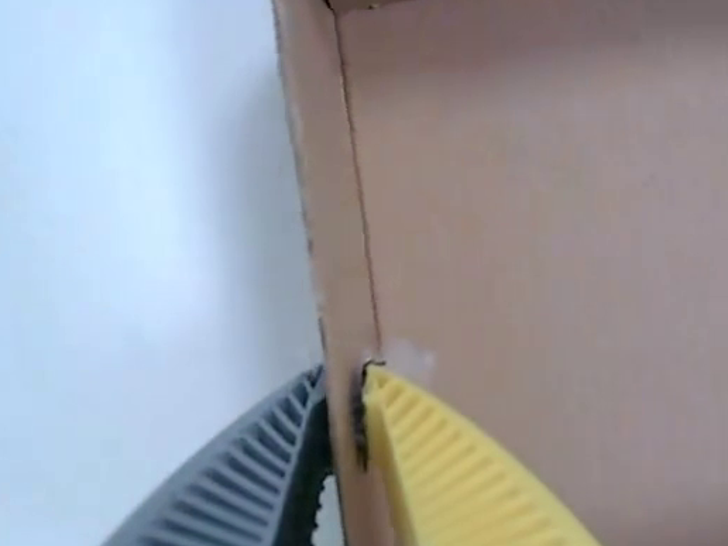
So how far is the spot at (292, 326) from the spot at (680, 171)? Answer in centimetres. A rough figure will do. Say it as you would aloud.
ten centimetres
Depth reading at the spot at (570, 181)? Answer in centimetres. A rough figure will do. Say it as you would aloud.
fifteen centimetres
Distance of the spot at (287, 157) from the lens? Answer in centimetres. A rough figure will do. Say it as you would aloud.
fifteen centimetres
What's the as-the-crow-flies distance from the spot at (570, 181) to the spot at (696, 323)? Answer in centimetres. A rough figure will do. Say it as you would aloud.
four centimetres
